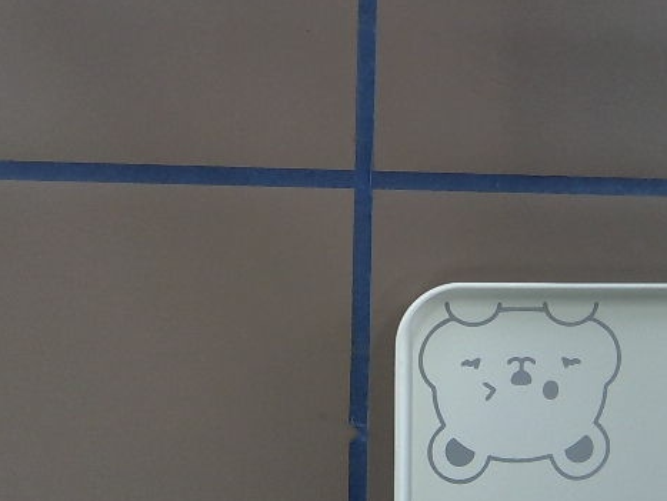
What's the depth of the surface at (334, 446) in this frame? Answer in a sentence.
It's 35.8 centimeters away.
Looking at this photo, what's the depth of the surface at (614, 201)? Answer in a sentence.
It's about 36.8 centimeters away.
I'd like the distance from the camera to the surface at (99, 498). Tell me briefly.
34.9 centimeters or so.
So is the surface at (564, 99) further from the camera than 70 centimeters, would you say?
No
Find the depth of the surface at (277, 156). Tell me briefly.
About 35.2 centimeters.
